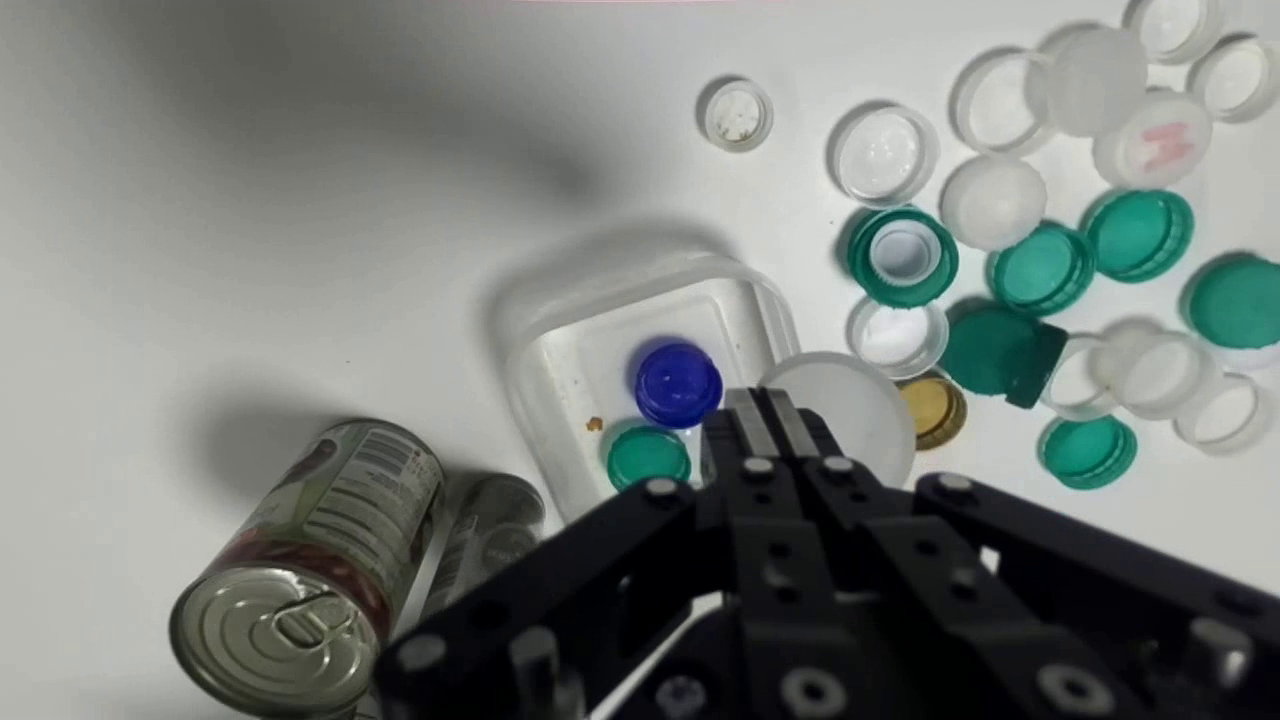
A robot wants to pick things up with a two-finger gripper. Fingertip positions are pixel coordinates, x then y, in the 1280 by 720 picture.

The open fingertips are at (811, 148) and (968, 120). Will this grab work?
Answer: No

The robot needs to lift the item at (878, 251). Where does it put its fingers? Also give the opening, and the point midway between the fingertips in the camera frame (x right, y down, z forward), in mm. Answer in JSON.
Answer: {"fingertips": [[817, 255], [973, 244]], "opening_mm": 66, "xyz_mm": [114, -47, 294]}

